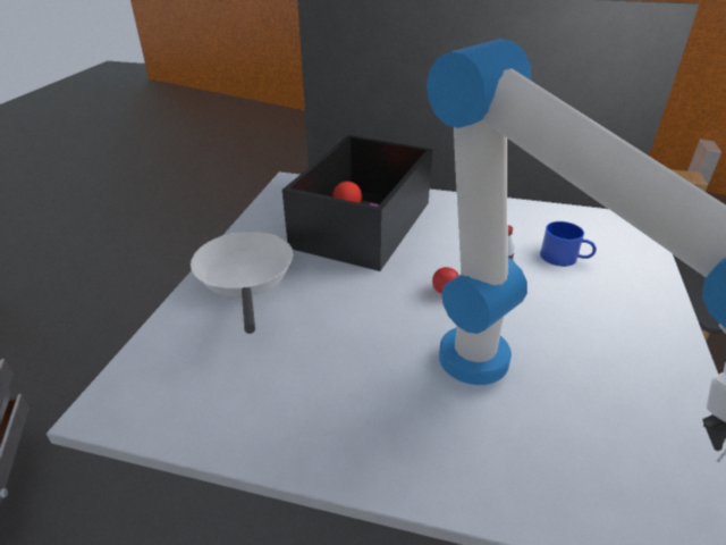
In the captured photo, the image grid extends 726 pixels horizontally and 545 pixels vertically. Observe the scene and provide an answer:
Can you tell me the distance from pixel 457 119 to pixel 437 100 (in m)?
0.045

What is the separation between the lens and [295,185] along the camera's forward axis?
131.6cm

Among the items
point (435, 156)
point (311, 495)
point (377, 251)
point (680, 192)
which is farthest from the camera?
point (435, 156)

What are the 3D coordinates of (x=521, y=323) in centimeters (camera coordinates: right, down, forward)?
(34.0, 10.9, 114.6)

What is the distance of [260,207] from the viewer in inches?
61.59

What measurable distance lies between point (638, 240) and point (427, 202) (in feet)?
1.886

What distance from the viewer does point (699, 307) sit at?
194.0 centimetres

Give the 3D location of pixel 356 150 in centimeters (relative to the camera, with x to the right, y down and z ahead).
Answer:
(-1.8, -35.9, 156.8)

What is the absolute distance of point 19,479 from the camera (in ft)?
6.199

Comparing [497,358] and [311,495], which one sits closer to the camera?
[311,495]

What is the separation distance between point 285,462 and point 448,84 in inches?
25.13

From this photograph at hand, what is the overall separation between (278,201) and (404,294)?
569mm

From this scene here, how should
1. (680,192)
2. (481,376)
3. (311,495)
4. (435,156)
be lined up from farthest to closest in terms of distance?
(435,156)
(481,376)
(311,495)
(680,192)

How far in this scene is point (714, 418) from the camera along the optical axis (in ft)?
2.299

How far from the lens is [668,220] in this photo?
0.641m

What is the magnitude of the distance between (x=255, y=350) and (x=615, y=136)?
0.748 metres

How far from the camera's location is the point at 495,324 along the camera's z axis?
95.3cm

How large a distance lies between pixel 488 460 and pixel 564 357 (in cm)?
30.7

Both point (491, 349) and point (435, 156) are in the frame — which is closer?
point (491, 349)

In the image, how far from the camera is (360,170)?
1.602 meters

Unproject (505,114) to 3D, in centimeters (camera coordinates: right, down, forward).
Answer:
(19.7, -21.9, 73.5)

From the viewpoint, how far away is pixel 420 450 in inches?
34.91

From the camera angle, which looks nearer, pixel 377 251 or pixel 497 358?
pixel 497 358
